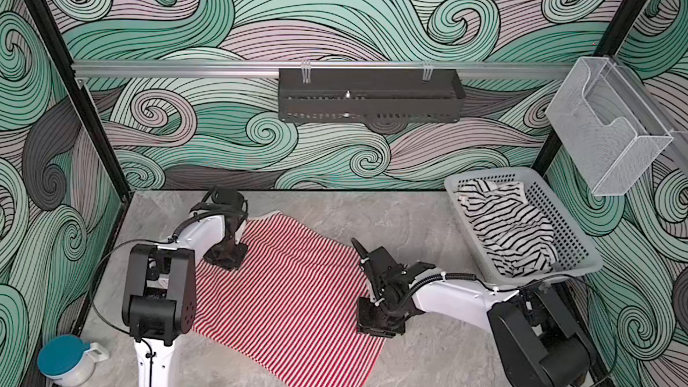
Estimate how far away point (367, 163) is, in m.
1.210
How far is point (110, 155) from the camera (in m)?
1.147
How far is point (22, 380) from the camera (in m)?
0.835
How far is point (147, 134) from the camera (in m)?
1.136
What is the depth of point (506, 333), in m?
0.505
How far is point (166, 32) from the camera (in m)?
0.922
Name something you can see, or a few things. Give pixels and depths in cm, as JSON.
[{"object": "black white zebra tank top", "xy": [517, 236], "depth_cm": 107.8}]
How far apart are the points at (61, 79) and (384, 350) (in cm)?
95.0
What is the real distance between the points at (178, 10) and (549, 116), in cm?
87.4
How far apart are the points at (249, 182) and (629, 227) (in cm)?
92.7
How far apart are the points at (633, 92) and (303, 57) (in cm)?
67.4
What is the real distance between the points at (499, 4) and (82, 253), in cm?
110.9
